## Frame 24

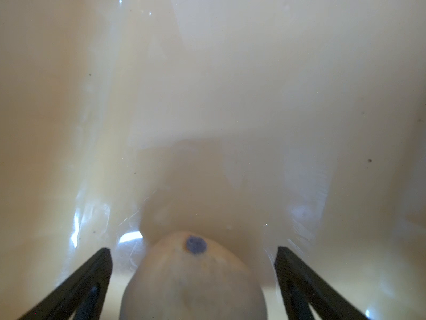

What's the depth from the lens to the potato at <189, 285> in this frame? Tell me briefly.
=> It's roughly 3.0 inches from the lens.
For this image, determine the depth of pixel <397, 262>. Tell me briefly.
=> It's about 4.9 inches away.
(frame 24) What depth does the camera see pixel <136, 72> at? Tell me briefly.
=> Its depth is about 4.2 inches.
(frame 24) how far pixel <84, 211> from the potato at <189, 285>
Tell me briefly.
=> roughly 3.5 inches
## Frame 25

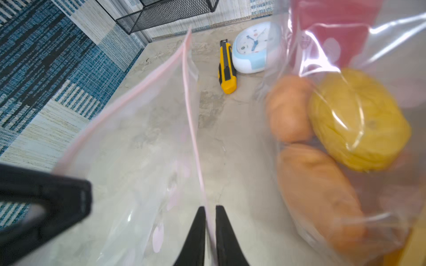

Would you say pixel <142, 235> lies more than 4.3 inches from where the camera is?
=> yes
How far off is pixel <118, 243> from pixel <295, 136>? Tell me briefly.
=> My estimate is 12.3 inches.
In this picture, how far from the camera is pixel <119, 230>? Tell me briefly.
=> 10.2 inches, roughly.
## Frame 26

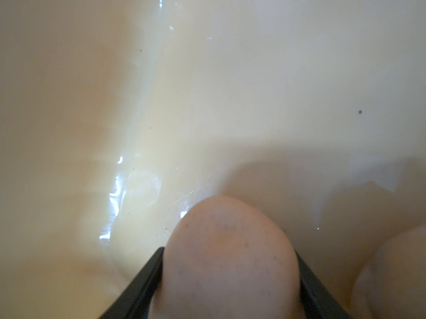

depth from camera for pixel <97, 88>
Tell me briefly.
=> That's 4.3 inches.
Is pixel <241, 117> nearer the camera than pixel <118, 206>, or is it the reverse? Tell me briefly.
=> Pixel <241, 117>, I think.
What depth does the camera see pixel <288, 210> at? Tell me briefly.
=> About 4.2 inches from the camera.
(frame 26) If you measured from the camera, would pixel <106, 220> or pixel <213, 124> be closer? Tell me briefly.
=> Pixel <213, 124>, it seems.
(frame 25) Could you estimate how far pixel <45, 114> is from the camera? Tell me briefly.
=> Looks like 16.8 inches.
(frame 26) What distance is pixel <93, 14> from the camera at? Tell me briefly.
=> It's 3.9 inches away.
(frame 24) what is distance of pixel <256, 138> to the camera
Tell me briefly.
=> 4.6 inches from the camera.
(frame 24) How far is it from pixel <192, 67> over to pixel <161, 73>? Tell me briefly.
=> That's roughly 0.8 inches.
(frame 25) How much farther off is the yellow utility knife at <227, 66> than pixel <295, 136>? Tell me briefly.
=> Something like 5.4 inches.
